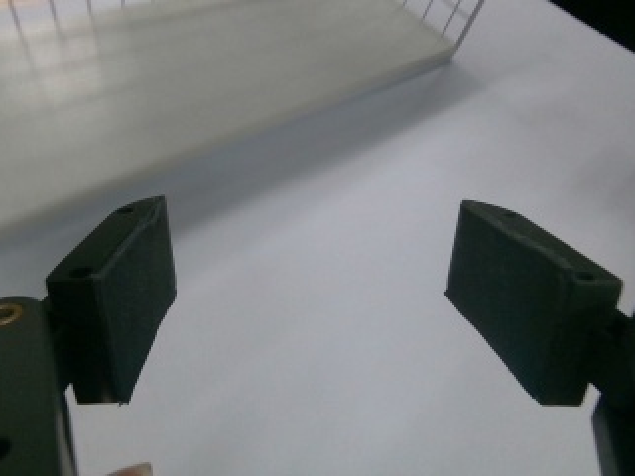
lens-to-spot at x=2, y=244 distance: 0.202 m
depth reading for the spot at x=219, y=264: 0.227 m
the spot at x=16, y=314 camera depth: 0.068 m
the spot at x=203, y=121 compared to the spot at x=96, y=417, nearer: The spot at x=96, y=417
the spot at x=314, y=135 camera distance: 0.302 m
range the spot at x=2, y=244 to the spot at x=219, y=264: 0.108 m
